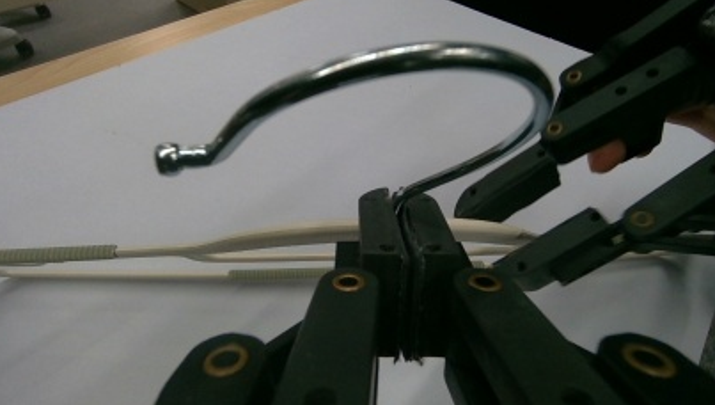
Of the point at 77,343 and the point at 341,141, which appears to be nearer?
the point at 77,343

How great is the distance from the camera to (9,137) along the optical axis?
11.60 inches

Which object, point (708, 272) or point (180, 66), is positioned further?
point (180, 66)

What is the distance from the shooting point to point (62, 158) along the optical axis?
0.284 m

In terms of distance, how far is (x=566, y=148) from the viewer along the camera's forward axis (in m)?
0.144

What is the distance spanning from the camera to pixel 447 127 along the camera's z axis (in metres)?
0.336

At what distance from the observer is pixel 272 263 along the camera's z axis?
236 mm

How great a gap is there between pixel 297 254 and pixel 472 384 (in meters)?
0.182

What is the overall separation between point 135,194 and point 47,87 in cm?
21.1

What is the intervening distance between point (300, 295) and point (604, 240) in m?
0.155

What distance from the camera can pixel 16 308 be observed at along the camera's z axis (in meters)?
0.208

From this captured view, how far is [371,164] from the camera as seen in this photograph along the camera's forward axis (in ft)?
0.983

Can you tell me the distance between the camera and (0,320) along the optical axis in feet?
0.665

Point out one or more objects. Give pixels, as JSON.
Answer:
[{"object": "cream hanger", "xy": [270, 240]}, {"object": "metal hook", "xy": [366, 66]}]

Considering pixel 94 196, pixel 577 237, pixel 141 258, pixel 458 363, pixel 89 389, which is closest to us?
pixel 458 363

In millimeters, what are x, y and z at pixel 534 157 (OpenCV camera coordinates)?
(67, -17, 146)

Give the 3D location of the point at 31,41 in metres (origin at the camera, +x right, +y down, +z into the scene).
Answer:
(-1.293, -0.636, 1.487)

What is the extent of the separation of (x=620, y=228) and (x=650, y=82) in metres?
0.053
